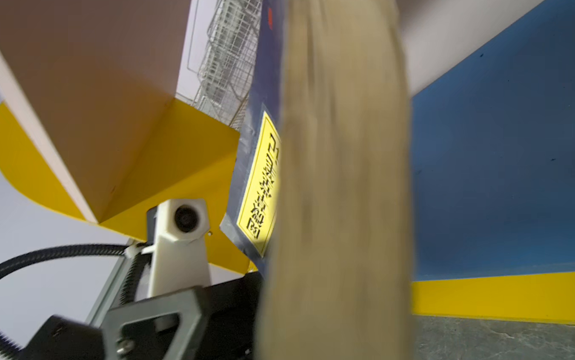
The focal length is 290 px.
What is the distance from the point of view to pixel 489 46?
238 mm

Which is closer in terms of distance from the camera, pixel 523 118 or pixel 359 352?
pixel 359 352

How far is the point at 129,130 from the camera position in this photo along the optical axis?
0.334 meters

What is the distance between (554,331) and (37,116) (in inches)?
15.74

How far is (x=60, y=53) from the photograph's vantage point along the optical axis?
0.523 ft

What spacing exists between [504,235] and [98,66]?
0.277m

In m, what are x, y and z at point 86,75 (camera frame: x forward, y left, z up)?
(0.193, 0.118, 0.059)

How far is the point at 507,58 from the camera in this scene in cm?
21.3

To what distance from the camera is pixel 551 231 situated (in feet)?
0.457

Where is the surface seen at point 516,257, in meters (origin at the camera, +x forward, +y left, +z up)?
(0.152, -0.137, -0.044)

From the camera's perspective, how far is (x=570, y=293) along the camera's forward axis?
0.214 meters

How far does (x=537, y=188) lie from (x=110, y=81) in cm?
29.7

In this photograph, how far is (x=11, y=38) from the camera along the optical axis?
127 mm

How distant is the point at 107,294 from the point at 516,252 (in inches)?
30.18

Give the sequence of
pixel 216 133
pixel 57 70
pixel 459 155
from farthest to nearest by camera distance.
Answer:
1. pixel 216 133
2. pixel 459 155
3. pixel 57 70

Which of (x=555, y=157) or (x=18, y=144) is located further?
(x=18, y=144)

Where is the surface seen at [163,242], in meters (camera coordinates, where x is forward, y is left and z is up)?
(0.234, 0.091, -0.044)

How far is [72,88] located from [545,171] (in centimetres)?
28.4

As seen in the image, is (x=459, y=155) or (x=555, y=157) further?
(x=459, y=155)

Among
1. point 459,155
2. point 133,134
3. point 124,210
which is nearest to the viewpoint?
point 459,155

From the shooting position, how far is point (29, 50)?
138 millimetres

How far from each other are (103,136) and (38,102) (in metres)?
0.111

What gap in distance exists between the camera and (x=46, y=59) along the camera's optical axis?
0.151m
